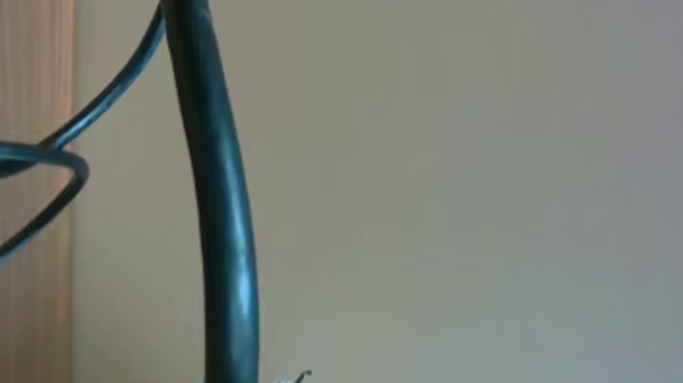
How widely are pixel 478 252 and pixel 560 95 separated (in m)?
0.137

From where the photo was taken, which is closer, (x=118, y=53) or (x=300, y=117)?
(x=300, y=117)

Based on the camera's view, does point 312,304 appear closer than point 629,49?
No

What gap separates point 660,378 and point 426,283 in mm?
178

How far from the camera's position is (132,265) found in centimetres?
68.1

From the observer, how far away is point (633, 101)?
417 mm

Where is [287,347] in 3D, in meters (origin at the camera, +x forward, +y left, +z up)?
(0.643, 0.057, -0.160)

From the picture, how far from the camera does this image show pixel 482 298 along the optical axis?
52.8 cm

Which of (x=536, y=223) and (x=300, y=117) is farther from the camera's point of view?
(x=300, y=117)

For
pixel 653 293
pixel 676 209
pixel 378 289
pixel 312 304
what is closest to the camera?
pixel 676 209

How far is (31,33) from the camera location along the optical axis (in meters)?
0.499

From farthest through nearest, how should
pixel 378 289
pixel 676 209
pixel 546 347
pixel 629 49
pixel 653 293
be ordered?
pixel 378 289 → pixel 546 347 → pixel 653 293 → pixel 676 209 → pixel 629 49

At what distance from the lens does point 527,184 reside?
0.469m

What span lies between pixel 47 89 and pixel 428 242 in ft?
1.207

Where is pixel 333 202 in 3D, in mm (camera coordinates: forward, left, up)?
(538, 9, -9)

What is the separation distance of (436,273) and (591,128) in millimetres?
168

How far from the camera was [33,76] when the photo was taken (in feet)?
1.717

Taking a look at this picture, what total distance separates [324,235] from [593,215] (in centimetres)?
21.0

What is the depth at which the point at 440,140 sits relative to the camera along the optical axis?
47.7 centimetres

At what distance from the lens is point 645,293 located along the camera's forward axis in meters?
0.475

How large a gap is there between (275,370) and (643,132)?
0.421 metres

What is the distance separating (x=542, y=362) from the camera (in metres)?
0.535

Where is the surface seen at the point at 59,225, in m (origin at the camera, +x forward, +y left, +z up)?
(0.657, 0.313, -0.038)
